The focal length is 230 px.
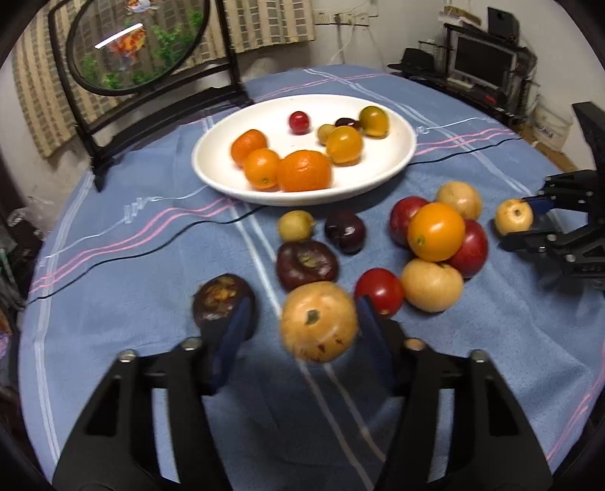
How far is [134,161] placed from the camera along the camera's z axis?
336mm

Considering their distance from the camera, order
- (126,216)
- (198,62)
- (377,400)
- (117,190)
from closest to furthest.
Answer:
(377,400) < (126,216) < (117,190) < (198,62)

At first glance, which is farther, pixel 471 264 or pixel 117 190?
pixel 117 190

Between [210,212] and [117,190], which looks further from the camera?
[117,190]

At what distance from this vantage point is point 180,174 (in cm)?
26.6

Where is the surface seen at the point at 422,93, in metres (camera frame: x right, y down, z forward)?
(0.261, -0.319, 0.383)

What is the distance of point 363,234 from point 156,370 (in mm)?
149

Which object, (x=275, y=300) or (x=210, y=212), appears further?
(x=210, y=212)

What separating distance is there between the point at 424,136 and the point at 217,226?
11.35 inches

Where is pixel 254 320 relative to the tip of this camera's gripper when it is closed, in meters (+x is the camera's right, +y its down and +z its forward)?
(-0.031, 0.018, 0.012)

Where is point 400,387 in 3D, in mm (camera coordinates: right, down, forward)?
(31, 47, 58)

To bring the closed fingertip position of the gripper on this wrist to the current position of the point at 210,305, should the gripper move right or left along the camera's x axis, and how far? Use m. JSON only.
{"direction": "left", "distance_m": 0.055}

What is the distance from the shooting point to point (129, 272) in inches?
6.82

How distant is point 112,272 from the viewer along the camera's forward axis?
0.174 meters

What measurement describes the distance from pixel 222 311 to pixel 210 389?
0.216 ft

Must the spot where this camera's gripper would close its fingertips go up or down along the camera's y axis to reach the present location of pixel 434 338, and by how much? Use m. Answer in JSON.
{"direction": "down", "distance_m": 0.028}

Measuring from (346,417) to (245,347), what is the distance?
74mm

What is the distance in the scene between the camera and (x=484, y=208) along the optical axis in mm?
179

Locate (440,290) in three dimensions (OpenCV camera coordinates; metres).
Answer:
(0.078, 0.029, 0.112)

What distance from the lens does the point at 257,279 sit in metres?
0.162

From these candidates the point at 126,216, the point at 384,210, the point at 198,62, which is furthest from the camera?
the point at 198,62

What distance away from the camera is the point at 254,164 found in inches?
7.58

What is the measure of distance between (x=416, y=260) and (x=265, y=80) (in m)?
0.618

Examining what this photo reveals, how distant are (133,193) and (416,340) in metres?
0.347

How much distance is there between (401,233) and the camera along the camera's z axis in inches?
5.94

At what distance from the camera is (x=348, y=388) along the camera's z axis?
109mm

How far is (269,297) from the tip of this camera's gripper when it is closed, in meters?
0.033
